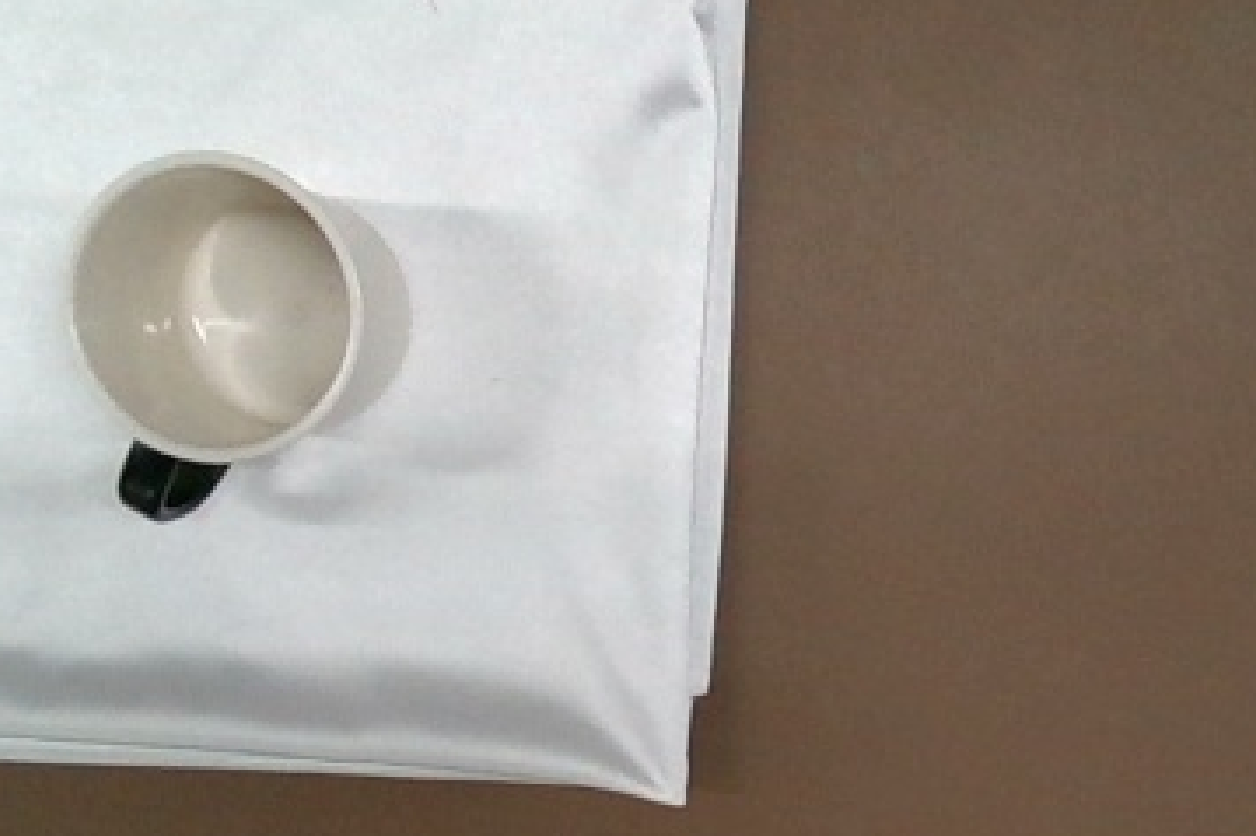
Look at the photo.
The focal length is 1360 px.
Q1. Let's figure out how wide the cup is. Use a full sentence.
A1. The true width of the cup is 4.0 inches.

Q2. Depth to the cup, please. Use a full sentence.
A2. The cup appears at a camera distance of 19.6 inches.

